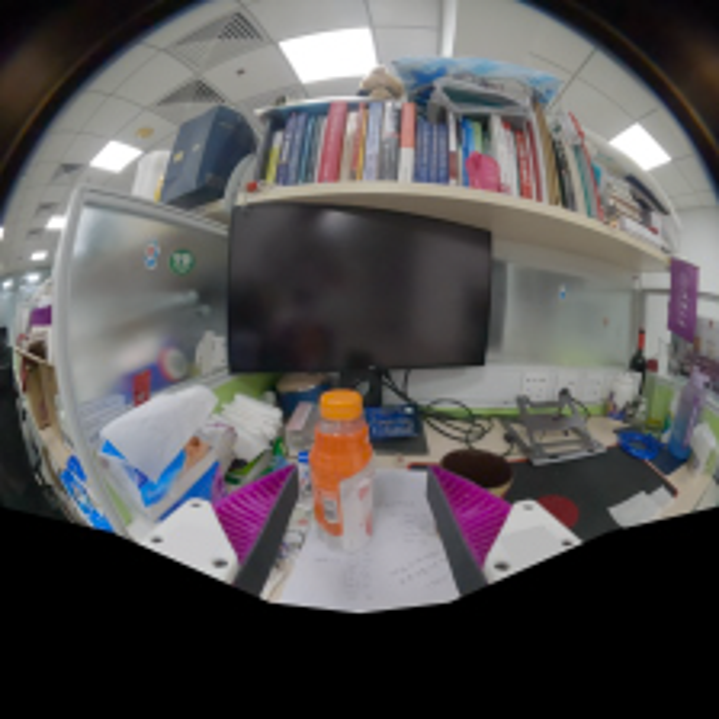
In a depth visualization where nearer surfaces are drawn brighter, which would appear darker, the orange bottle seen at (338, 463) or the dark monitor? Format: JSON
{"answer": "the dark monitor"}
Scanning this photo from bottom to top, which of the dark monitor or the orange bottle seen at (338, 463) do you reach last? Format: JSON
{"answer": "the dark monitor"}
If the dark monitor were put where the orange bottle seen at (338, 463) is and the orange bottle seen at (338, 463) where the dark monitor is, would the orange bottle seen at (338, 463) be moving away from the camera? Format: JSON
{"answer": "yes"}
